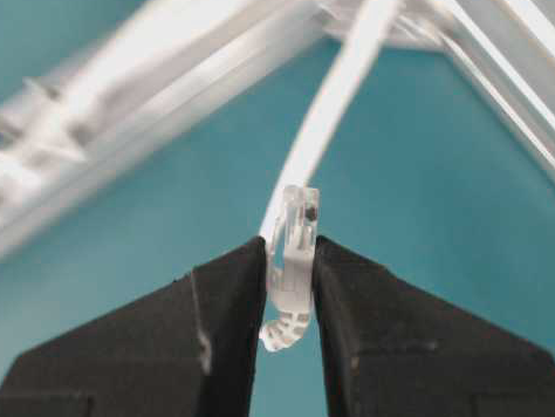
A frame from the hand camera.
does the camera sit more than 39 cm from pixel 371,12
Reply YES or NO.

NO

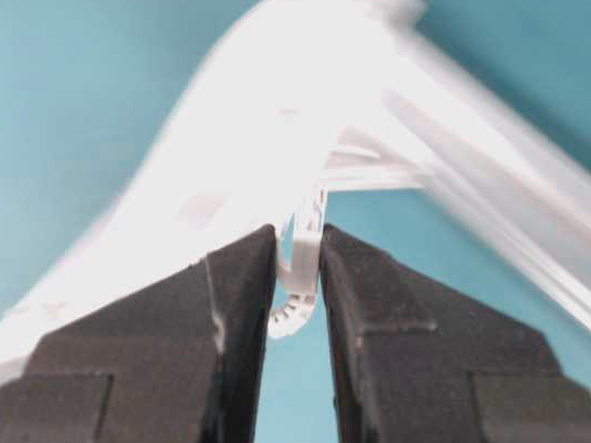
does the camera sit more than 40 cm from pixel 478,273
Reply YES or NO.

NO

